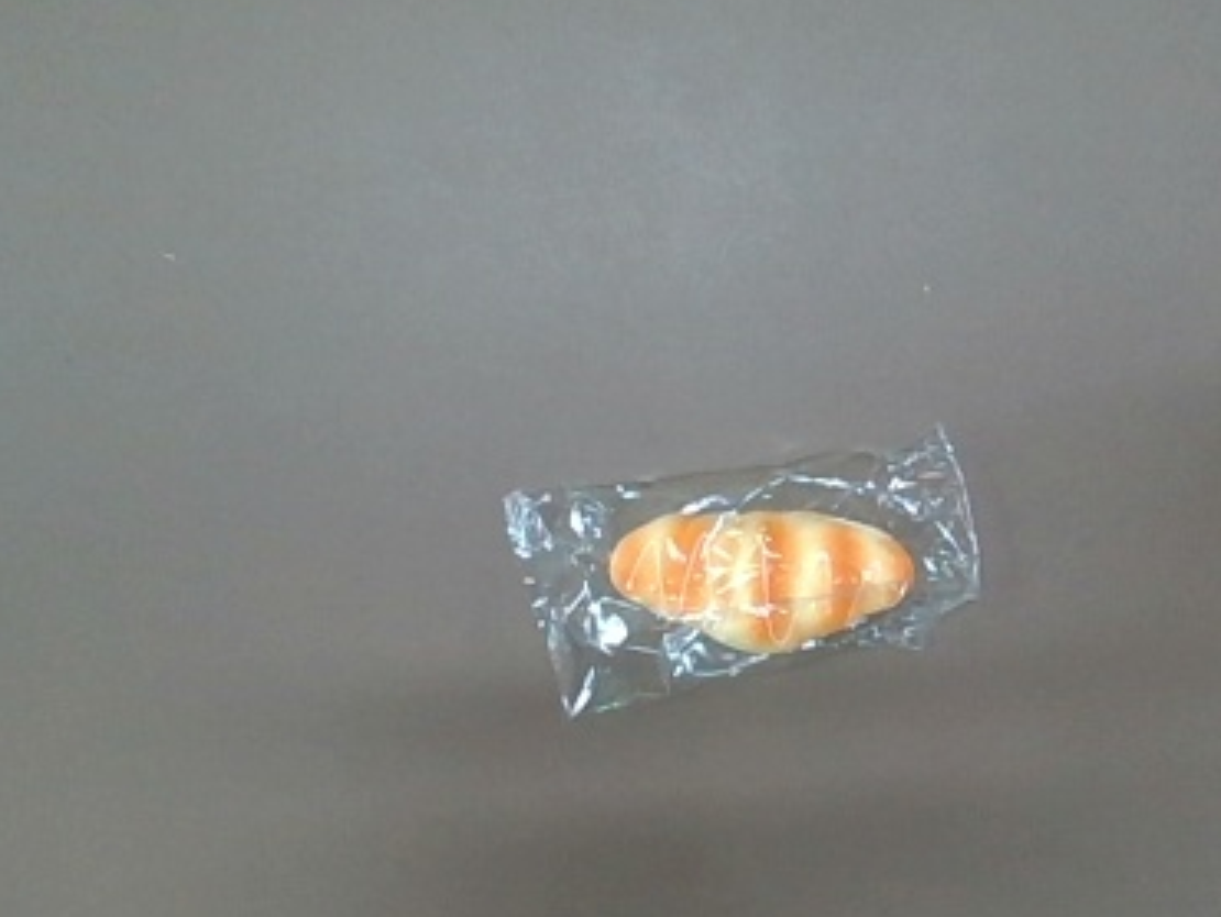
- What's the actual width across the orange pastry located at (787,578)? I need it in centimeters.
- 6.0 cm
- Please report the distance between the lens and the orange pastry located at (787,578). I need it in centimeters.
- 54.1 cm
